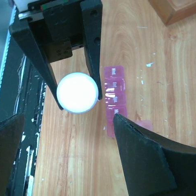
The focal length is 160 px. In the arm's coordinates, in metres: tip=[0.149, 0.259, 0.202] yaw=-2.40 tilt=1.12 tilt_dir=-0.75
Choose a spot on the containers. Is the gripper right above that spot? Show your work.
Containers: at (116, 98)
Going straight down, the gripper lands at: (85, 128)
Gap right in the picture ≈ 0.065 m
Gap up in the picture ≈ 0.056 m
Picture right, in the arm's axes = (cos(yaw), sin(yaw)) = (cos(-2.40), sin(-2.40)) = (-0.737, -0.675)
Picture up, in the arm's axes = (-sin(yaw), cos(yaw)) = (0.675, -0.737)
Move = gap right * picture right + gap up * picture up = 0.065 * (-0.737, -0.675) + 0.056 * (0.675, -0.737) = (-0.010, -0.085) m
Target = tip + move = (0.149, 0.259) + (-0.010, -0.085) = (0.139, 0.174) m
Distance to move = sqrt((-0.010)^2 + (-0.085)^2) = 0.086 m
Lined up (within 0.02 m)? 0.086 >= 0.02, so no
